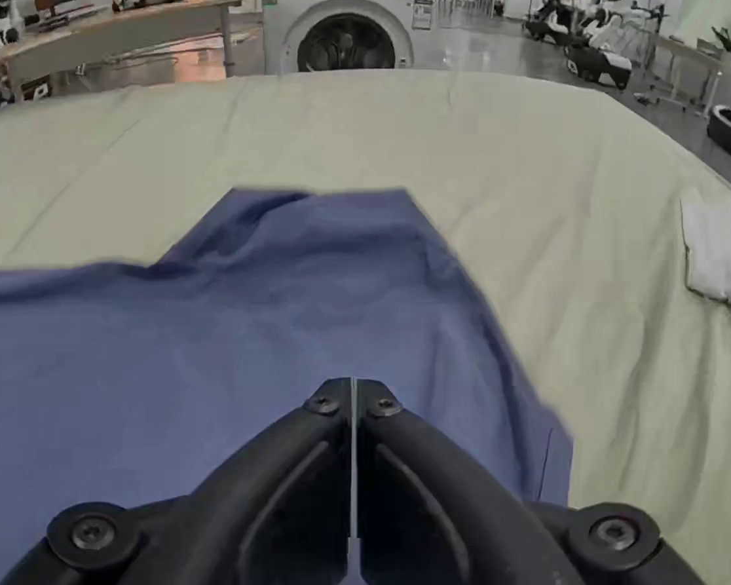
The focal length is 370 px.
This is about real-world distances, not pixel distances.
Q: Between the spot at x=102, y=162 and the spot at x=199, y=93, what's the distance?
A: approx 27.7 cm
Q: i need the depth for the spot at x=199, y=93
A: Depth: 58.7 cm.
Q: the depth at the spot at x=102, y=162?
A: Depth: 40.4 cm.
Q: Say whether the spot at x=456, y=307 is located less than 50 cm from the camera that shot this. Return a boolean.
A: True
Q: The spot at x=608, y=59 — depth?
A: Depth: 273.7 cm.
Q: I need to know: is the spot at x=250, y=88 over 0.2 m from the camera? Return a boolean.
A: True
